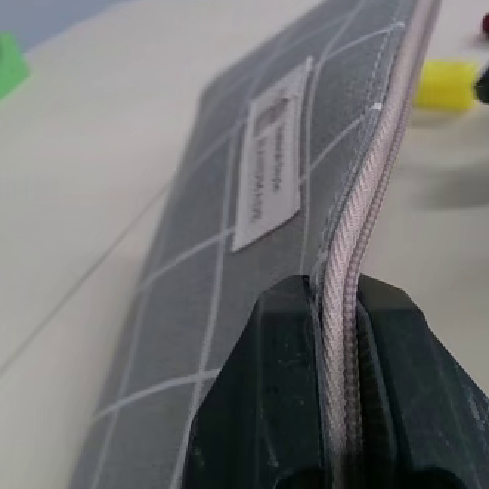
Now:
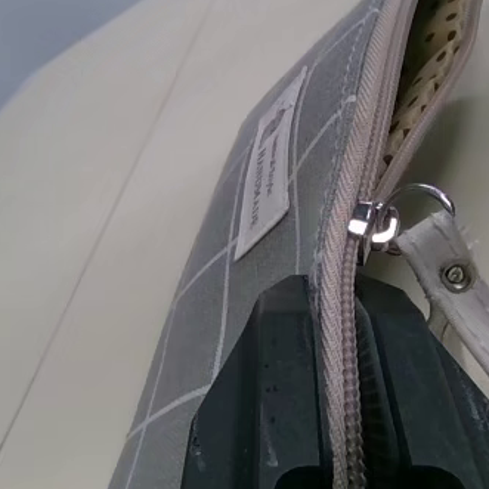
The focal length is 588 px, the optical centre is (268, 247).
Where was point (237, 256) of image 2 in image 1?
moved
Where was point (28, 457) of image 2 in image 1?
[121, 279]
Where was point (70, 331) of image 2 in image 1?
[164, 206]
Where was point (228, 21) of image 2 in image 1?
hidden
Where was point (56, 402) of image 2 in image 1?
[150, 249]
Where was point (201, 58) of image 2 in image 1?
hidden
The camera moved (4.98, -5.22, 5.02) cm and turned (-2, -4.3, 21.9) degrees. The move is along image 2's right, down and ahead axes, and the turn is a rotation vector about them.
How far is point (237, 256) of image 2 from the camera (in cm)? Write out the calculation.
Match in image 1: it moved, so can't triangulate
Depth by eye ~ 14.9 cm
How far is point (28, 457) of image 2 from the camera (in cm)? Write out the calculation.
Match in image 1: (121, 279)
Lens distortion: small
Without the rotation = (121, 279) rotated by (2, 4.3, -21.9) degrees = (185, 302)
Parallax in x = 185 - 28 = 157 px
Pixels from centre = 185 - 268 = -83 px
Depth = (focal length * move right - pixels from centre * move ahead) / parallax = (588 * 4.98 - (-83) * 5.02) / 157 = (2928.24 - (-416.66)) / 157 = 3344.9 / 157 = 21.3 cm
